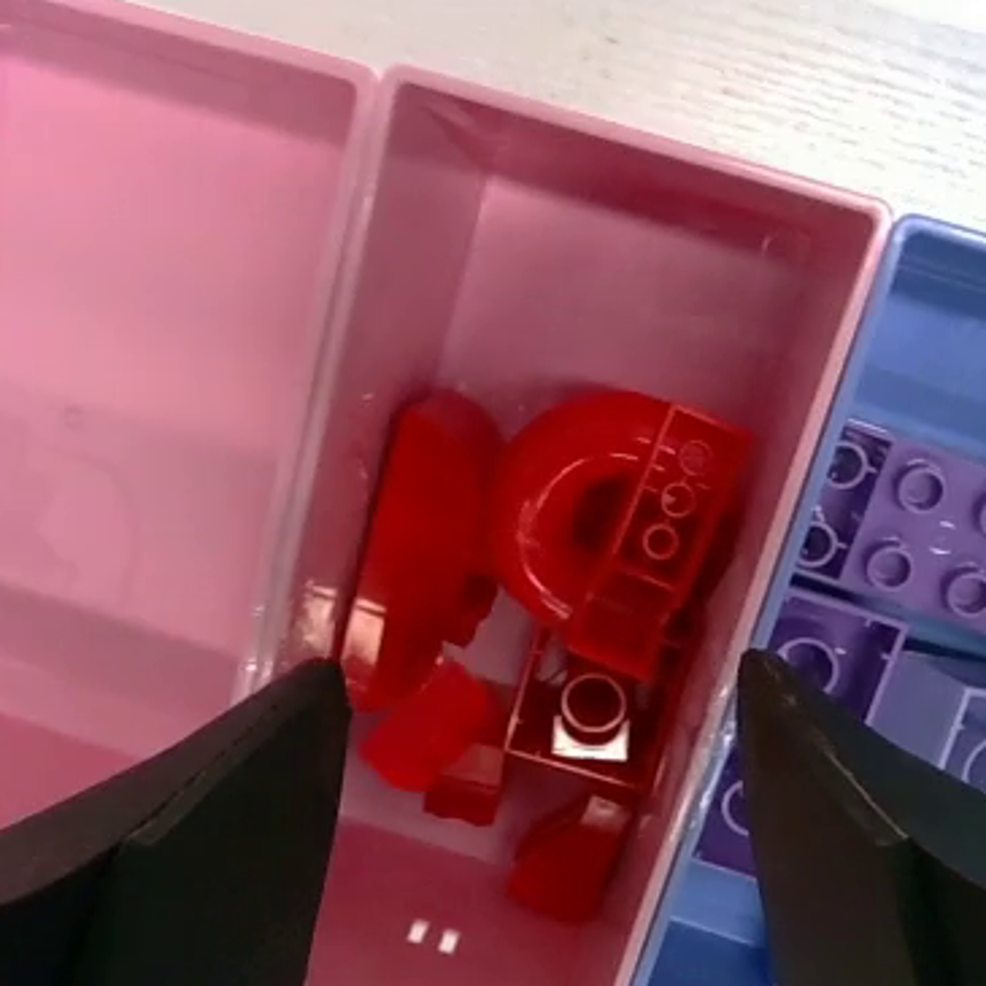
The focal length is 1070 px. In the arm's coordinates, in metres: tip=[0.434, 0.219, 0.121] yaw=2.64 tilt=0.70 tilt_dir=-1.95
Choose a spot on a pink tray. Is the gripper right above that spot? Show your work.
Pink tray: at (90, 282)
Going straight down, the gripper lands at: (577, 597)
Error right in the image ≈ -0.109 m
Error up in the image ≈ 0.061 m
Image right, in the arm's axes = (cos(yaw), sin(yaw)) = (cos(2.64), sin(2.64)) = (-0.877, 0.481)
Image up, in the arm's axes = (-sin(yaw), cos(yaw)) = (-0.481, -0.877)
Move = error right × image right + error up × image up = -0.109 × (-0.877, 0.481) + 0.061 × (-0.481, -0.877) = (0.066, -0.106) m
Goal = tip + move = (0.434, 0.219) + (0.066, -0.106) = (0.500, 0.113) m
Length of the move = √(0.066² + (-0.106)²) = 0.125 m
Lined up (within 0.02 m)? 0.125 ≥ 0.02, so no
